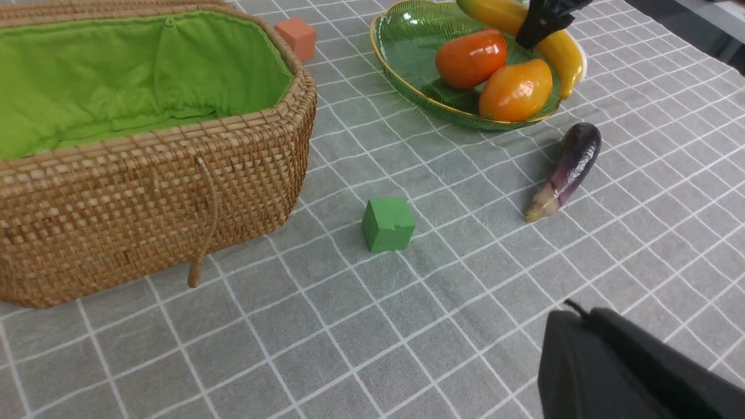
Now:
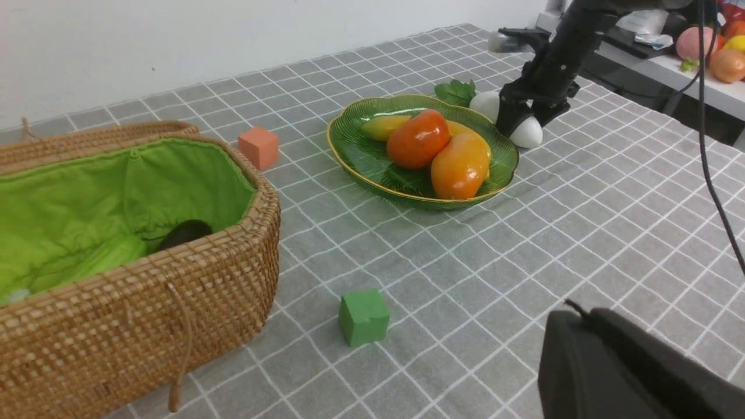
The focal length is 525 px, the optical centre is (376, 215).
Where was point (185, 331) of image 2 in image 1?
[210, 211]
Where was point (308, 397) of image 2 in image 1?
[325, 293]
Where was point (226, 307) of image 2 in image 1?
[253, 193]
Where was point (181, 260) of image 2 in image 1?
[212, 135]
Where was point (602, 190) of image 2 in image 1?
[646, 131]
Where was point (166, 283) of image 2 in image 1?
[196, 157]
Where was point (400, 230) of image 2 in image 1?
[433, 145]
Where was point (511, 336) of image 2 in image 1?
[534, 262]
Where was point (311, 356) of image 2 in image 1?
[331, 255]
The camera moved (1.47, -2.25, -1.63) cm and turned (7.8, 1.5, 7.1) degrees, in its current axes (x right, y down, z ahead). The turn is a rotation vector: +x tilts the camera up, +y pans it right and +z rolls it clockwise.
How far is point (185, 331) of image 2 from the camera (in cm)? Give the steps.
In image 1: (210, 211)
Lens distortion: small
Without the rotation = (210, 211) rotated by (-7.8, -1.5, -7.1) degrees = (198, 305)
Shift in y = 305 - 331 = -26 px
Pixels from centre = 305 - 215 = 90 px
Depth = (focal length * move down - pixels from centre * move ahead) / shift = (525 * (-2.25) - 90 * (-1.63)) / (-26) = (-1181.25 - (-146.7)) / (-26) = -1034.55 / (-26) = 39.8 cm
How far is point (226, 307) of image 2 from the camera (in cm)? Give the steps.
In image 1: (253, 193)
Lens distortion: small
Without the rotation = (253, 193) rotated by (-7.8, -1.5, -7.1) degrees = (240, 281)
Shift in y = 281 - 307 = -26 px
Pixels from centre = 281 - 215 = 66 px
Depth = (focal length * move down - pixels from centre * move ahead) / shift = (525 * (-2.25) - 66 * (-1.63)) / (-26) = (-1181.25 - (-107.58)) / (-26) = -1073.67 / (-26) = 41.3 cm
